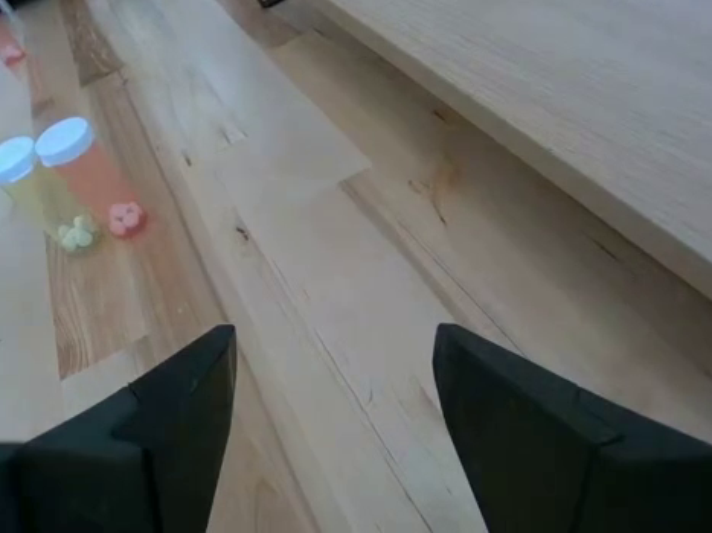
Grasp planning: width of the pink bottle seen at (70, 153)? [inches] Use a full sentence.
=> Side to side, the width of the pink bottle seen at (70, 153) is about 0.9 inches.
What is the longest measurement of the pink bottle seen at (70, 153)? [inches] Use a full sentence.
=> The overall length of the pink bottle seen at (70, 153) works out to 2.5 inches.
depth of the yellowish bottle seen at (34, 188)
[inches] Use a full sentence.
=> The depth of the yellowish bottle seen at (34, 188) is 9.3 inches.
